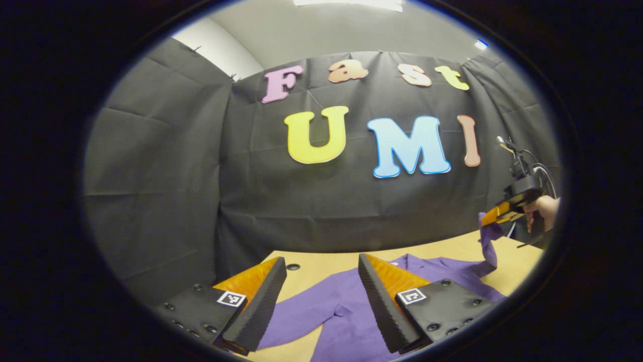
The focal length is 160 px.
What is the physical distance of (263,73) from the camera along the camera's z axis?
0.967 m

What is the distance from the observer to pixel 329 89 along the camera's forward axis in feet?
2.707

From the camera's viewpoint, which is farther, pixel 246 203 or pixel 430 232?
pixel 246 203

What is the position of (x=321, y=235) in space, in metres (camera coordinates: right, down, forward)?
(0.000, 0.273, 0.734)

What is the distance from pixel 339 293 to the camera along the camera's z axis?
1.197 ft

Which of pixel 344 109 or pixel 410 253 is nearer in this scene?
pixel 410 253

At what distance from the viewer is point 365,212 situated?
0.690 m

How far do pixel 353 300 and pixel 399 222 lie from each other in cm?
46.9

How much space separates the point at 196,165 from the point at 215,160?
180 millimetres

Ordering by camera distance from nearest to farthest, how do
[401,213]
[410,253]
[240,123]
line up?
1. [410,253]
2. [401,213]
3. [240,123]

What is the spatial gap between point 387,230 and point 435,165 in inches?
16.46

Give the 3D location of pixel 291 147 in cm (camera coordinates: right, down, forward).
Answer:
(-16.2, -22.9, 82.8)

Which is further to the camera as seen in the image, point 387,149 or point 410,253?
point 387,149

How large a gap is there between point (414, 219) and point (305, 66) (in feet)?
4.405

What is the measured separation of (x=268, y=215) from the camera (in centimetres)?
81.4

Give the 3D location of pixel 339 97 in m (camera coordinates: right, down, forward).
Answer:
(0.108, -0.572, 0.804)

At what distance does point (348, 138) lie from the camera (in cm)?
74.1

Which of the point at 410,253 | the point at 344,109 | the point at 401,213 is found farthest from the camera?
the point at 344,109

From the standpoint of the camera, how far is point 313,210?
2.468ft

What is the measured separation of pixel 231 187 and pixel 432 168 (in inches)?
44.78

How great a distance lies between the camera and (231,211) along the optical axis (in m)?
0.881

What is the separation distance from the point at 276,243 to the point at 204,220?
0.501 metres

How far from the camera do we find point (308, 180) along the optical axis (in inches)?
30.42
